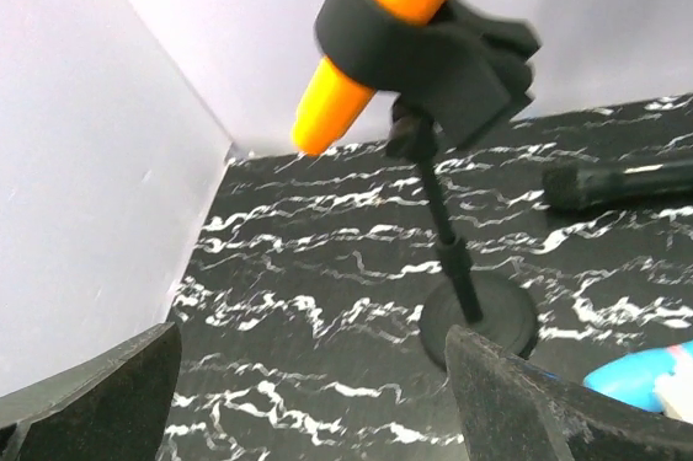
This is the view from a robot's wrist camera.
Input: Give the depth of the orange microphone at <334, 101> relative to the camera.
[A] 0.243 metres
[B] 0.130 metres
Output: A
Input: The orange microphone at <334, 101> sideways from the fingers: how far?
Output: right by 0.009 metres
